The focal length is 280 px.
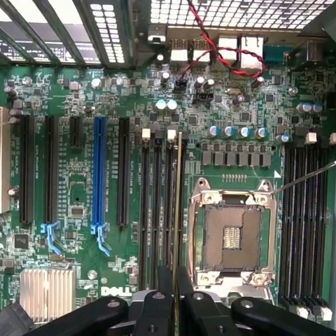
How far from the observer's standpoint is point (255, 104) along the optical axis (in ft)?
0.808

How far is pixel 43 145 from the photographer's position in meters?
0.230

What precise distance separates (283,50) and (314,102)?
54mm

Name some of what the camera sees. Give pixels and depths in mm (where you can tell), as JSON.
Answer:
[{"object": "thin wire lever", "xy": [307, 175]}, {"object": "ram", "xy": [178, 203]}, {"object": "CPU socket", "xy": [232, 237], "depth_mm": 245}]

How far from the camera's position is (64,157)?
9.14 inches

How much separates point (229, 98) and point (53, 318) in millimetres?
243

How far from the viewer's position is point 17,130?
22.6 cm

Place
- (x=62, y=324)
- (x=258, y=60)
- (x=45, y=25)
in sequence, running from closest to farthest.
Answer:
(x=62, y=324) → (x=45, y=25) → (x=258, y=60)

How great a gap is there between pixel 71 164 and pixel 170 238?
0.107 m

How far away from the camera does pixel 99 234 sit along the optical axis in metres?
0.221

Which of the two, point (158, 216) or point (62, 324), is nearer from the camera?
point (62, 324)

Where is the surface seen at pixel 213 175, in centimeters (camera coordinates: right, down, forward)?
(3.9, 0.7, 24.4)

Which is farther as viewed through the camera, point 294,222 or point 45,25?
point 294,222

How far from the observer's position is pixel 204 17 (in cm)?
19.2

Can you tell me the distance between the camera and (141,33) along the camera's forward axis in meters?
0.213

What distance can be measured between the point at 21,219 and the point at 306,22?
266 mm

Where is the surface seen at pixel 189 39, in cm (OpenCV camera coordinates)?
(1.7, -10.3, 22.3)

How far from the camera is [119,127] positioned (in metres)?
0.228
